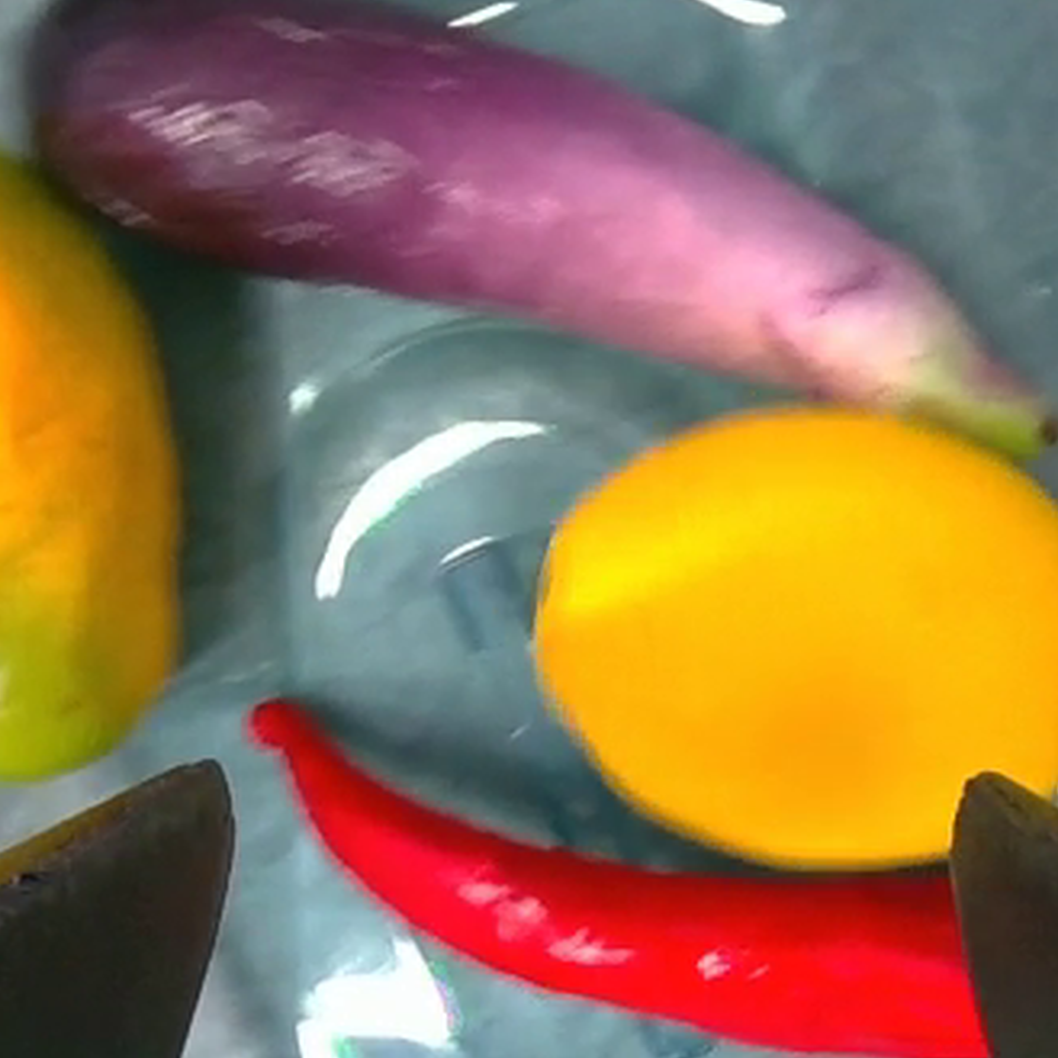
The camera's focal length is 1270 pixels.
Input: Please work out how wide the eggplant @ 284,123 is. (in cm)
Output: 3.7
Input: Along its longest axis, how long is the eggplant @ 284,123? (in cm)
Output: 14.4
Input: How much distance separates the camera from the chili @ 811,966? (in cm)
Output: 20.3
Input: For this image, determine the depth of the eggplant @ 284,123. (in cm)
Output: 18.3
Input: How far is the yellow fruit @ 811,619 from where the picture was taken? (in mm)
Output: 178
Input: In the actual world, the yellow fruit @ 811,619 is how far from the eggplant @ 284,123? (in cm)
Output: 10.5
